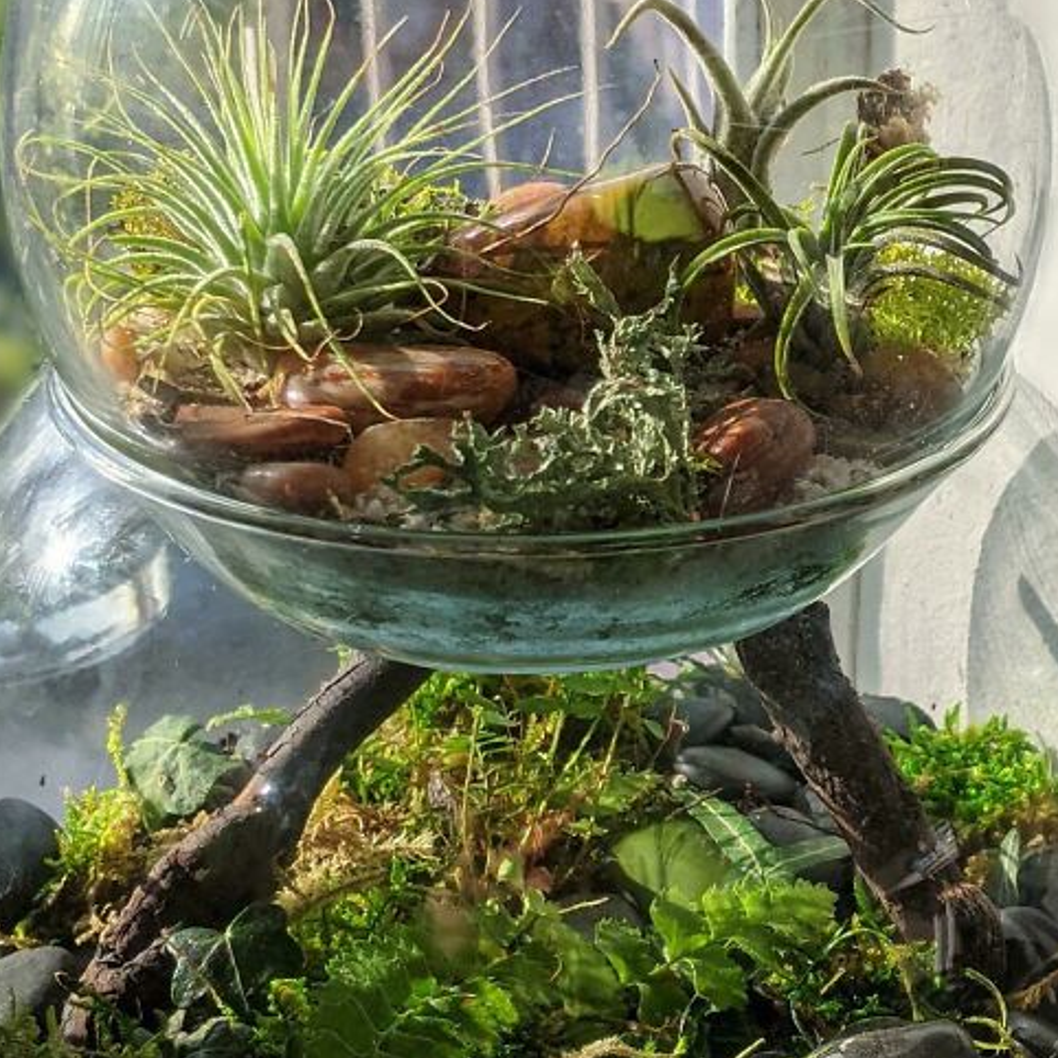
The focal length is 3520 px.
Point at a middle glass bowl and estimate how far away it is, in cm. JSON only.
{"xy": [521, 218], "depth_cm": 49.9}
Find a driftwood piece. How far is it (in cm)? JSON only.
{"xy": [235, 839], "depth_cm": 56.4}
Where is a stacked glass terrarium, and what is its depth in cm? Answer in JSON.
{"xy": [532, 325], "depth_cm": 49.7}
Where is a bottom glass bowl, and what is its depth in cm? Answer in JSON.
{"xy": [519, 951], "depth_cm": 54.1}
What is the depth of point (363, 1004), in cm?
52.4
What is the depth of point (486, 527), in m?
0.485
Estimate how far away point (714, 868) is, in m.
0.580
